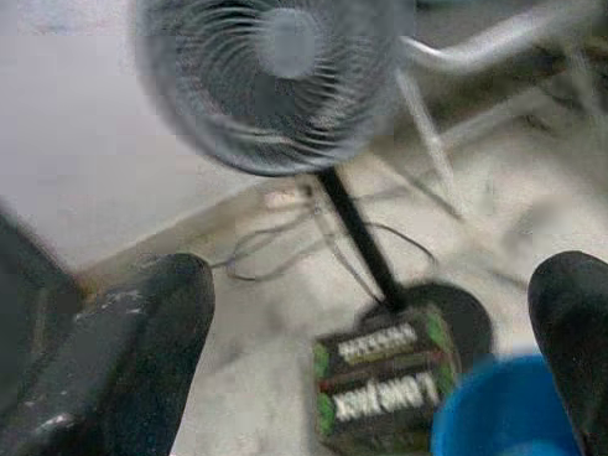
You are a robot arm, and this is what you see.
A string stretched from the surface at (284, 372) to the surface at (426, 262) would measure 381 millimetres.
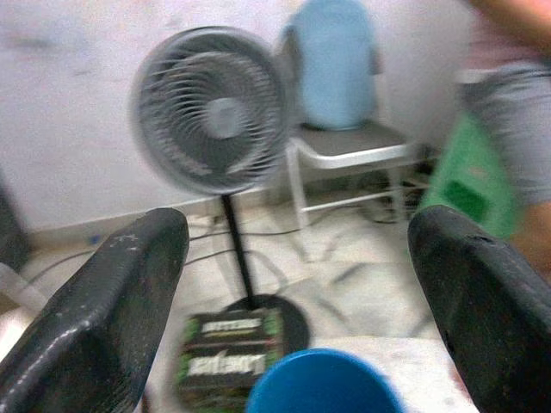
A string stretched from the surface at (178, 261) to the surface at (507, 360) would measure 75 millimetres.
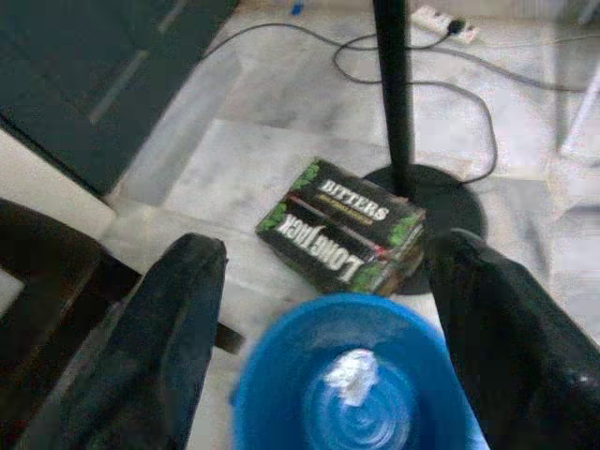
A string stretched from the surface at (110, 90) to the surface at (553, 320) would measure 996 millimetres.
